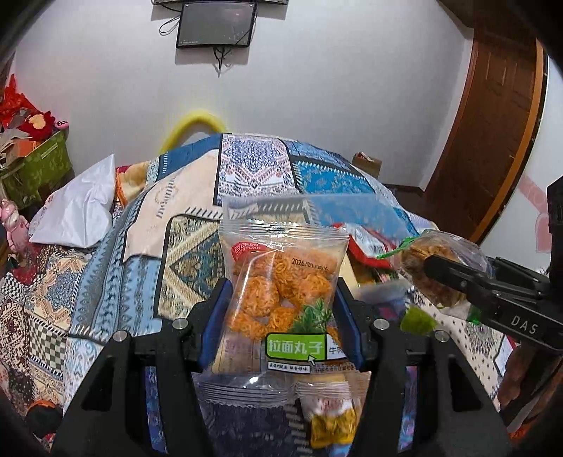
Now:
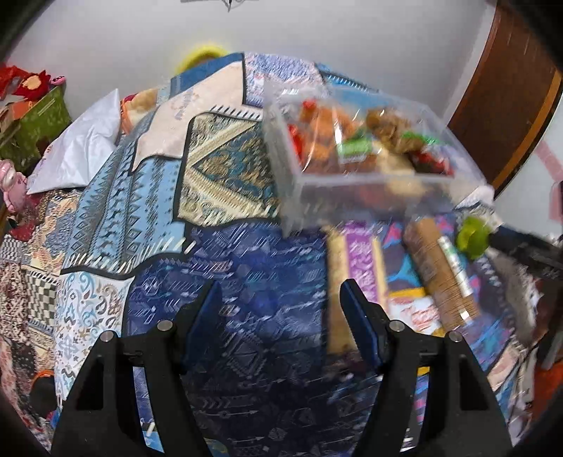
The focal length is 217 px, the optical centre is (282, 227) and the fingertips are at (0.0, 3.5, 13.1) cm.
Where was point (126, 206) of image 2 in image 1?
[119, 293]
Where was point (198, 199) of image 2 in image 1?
[173, 298]
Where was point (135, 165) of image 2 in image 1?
[125, 257]
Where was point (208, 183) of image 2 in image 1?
[181, 284]
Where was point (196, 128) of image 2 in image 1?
[172, 230]
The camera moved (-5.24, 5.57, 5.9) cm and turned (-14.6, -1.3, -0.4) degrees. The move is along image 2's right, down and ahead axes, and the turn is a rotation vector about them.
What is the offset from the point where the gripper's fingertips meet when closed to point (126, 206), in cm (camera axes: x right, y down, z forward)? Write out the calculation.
In image 1: (119, 293)
Lens distortion: too large to triangulate
Depth by eye: about 20.4 cm
Right of the camera: about -18.1 cm
Down from the camera: about -2.4 cm
From the fingertips = (right, down, depth) - fingertips = (-18.1, -2.4, 20.4) - (0.0, 3.5, 13.1) = (-18.1, -5.9, 7.3) cm
If I closed now, would that point be between the fingertips? no
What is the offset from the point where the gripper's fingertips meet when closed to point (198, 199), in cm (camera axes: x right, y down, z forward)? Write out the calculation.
In image 1: (173, 298)
Lens distortion: too large to triangulate
Depth by eye: about 21.1 cm
Right of the camera: about -8.6 cm
Down from the camera: about -2.8 cm
From the fingertips = (right, down, depth) - fingertips = (-8.6, -2.8, 21.1) - (0.0, 3.5, 13.1) = (-8.6, -6.3, 8.0) cm
If I closed now, would that point be between the fingertips? no
